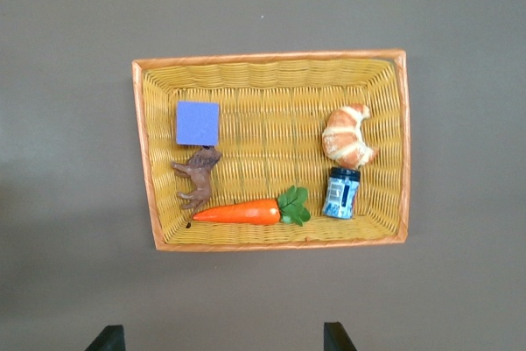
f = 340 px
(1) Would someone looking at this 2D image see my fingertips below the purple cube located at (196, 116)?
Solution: yes
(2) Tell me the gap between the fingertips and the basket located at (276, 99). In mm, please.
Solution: about 449 mm
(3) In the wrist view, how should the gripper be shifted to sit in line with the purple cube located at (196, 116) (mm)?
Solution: left: 60 mm, up: 148 mm
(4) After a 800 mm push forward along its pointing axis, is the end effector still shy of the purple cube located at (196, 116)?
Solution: no
